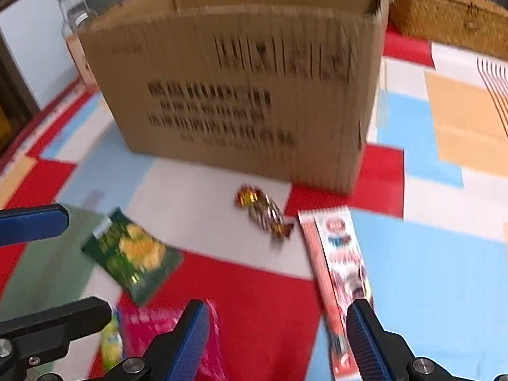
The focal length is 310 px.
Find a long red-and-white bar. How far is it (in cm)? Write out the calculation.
Position in the image: (339, 278)
Opposite edges: (320, 298), (369, 287)
Size in the image = √((369 - 320)² + (298 - 287)²) = 50 px
Real size ≈ 3.3 cm
Depth = focal length · real size / size in the image = 310 · 3.3 / 50 = 20.5 cm
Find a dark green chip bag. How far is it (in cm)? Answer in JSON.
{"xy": [130, 256], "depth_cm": 22.3}
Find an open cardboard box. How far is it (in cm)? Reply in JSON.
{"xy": [253, 78], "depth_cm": 17.9}
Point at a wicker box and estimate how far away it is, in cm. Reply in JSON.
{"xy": [454, 15], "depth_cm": 37.8}
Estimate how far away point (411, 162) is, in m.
0.272
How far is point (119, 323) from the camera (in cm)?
18.6
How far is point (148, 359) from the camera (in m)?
0.078
